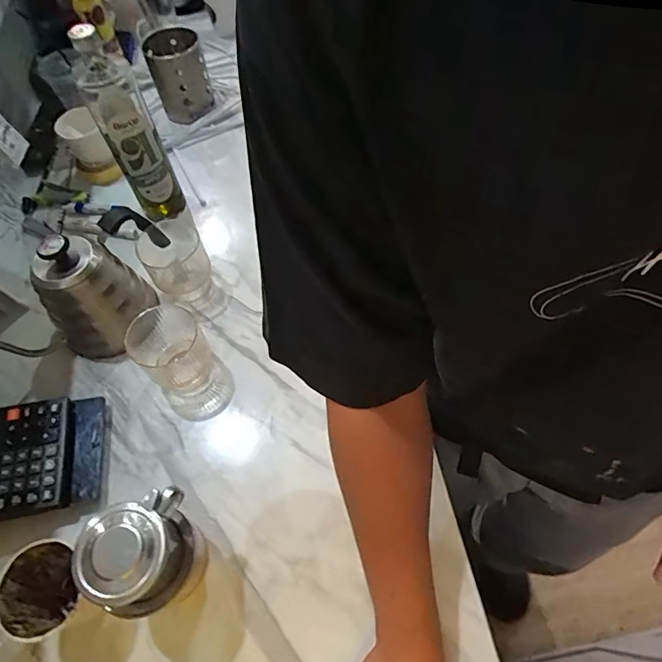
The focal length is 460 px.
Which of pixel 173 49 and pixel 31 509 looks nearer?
pixel 31 509

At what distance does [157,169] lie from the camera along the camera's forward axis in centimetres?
67.9

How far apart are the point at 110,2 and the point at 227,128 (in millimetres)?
346

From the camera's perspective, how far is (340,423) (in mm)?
379

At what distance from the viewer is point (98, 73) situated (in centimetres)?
56.9

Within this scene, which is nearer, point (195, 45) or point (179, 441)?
point (179, 441)

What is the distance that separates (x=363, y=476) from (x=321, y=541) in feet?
0.566

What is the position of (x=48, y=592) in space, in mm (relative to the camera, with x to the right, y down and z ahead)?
(-282, 262, 461)

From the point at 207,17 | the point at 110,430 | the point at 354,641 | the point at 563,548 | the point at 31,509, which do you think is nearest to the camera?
the point at 354,641

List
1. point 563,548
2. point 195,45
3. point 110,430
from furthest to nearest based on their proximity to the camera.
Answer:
point 195,45, point 563,548, point 110,430

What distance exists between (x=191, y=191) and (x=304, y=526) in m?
0.570

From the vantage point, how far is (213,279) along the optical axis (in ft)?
2.243

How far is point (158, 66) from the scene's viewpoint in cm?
82.0

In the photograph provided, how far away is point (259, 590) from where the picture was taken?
0.477 m

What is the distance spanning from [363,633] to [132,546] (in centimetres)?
24.3

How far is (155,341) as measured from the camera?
60.6 centimetres

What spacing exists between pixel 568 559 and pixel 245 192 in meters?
0.837

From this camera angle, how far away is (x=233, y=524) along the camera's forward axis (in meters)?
0.508

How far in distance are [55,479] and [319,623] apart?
0.325 m

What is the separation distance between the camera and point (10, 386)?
606 mm

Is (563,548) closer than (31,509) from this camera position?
No

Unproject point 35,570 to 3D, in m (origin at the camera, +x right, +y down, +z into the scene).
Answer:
(-0.285, 0.231, 0.444)

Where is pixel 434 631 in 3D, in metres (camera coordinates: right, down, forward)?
(0.088, 0.257, 0.394)
